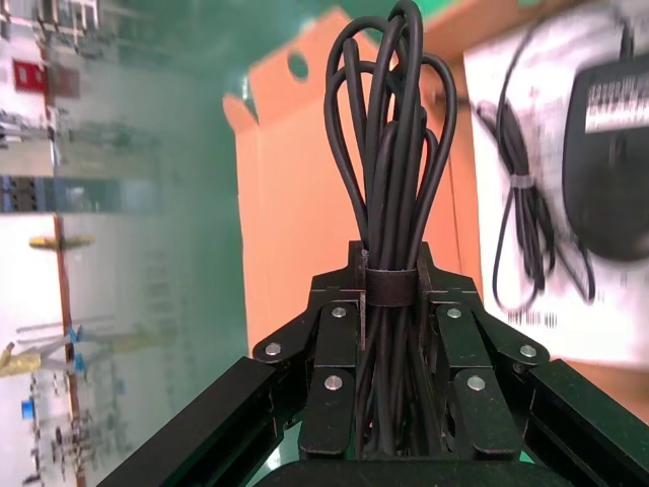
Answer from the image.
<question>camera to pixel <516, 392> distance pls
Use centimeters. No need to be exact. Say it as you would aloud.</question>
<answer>ten centimetres</answer>
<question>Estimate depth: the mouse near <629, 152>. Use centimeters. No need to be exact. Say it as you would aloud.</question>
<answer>twenty-one centimetres</answer>
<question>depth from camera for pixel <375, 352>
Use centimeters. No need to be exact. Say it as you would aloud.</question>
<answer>fifteen centimetres</answer>
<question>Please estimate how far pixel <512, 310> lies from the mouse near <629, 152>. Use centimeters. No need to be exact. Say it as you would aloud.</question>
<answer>twelve centimetres</answer>
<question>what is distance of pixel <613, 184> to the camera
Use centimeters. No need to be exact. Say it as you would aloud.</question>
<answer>twenty-one centimetres</answer>
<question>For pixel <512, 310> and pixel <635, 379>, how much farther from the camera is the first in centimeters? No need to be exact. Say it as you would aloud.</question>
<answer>six centimetres</answer>
